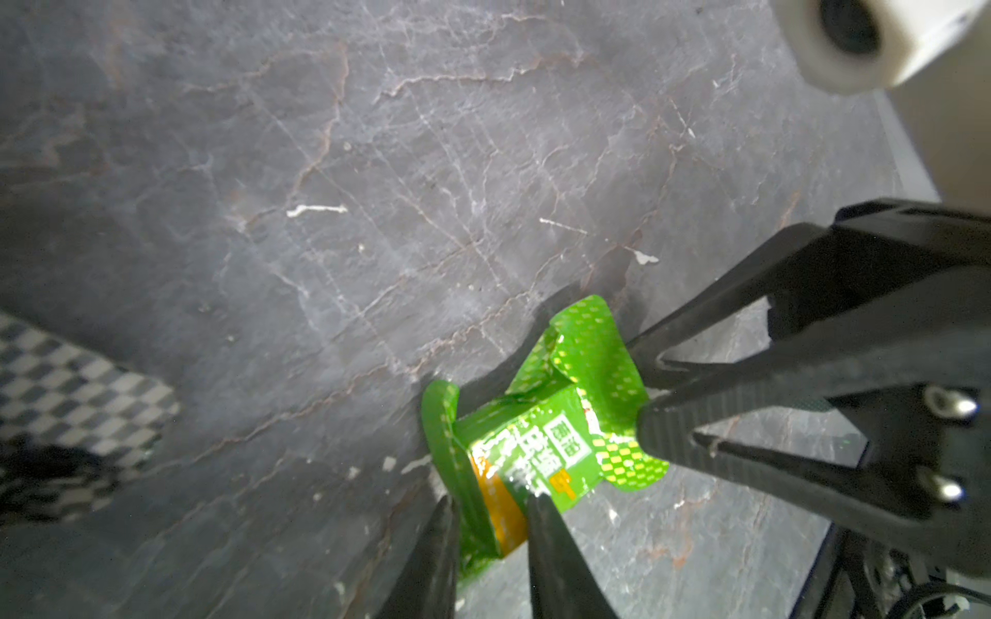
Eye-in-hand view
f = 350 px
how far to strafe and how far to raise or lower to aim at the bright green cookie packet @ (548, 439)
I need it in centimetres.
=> Right 1.6 centimeters, then up 1.2 centimeters
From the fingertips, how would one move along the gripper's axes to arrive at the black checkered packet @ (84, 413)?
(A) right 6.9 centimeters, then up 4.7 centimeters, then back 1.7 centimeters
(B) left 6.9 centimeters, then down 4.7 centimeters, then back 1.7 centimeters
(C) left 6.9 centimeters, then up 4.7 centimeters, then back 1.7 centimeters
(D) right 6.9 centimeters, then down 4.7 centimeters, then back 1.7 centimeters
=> C
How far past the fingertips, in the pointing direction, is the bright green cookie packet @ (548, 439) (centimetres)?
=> 1.2 centimeters
